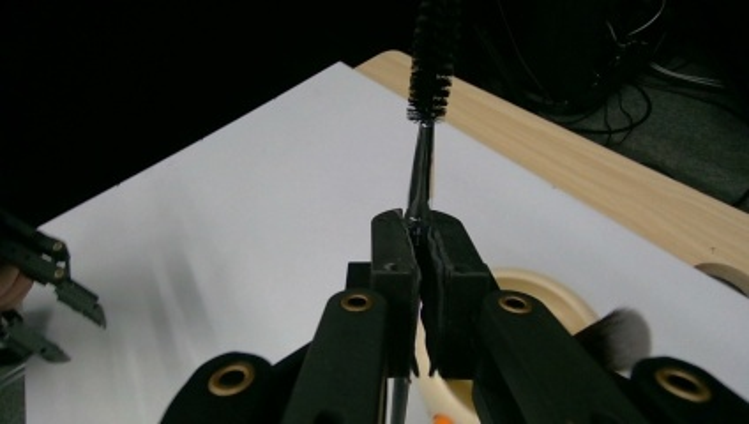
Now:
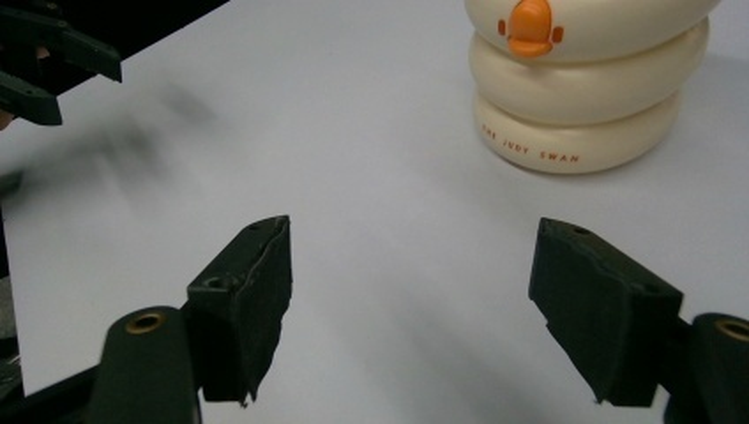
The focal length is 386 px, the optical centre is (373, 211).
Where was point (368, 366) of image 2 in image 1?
out of view
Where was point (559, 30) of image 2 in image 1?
out of view
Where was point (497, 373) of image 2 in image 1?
out of view
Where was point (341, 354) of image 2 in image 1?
out of view
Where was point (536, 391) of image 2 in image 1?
out of view
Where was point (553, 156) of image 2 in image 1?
out of view
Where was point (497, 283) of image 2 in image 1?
out of view
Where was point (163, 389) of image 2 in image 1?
on the gripper
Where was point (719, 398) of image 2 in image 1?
on the gripper
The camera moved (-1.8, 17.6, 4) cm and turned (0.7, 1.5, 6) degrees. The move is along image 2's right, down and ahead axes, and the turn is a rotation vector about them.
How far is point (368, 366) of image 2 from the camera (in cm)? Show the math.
Match in image 1: out of view, so can't triangulate
Depth by eye ≈ 16.7 cm
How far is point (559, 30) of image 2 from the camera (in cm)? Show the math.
Match in image 1: out of view, so can't triangulate
Depth by eye ≈ 14.1 cm
